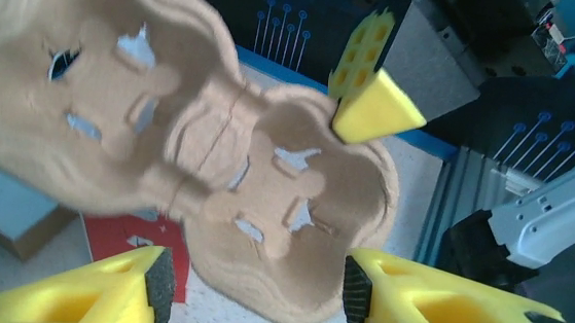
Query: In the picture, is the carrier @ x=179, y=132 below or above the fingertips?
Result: above
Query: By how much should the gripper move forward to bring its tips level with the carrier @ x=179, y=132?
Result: about 8.5 cm
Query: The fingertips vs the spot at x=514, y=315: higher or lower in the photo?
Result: higher
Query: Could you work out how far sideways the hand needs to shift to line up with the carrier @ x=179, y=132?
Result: 3.4 cm to the left
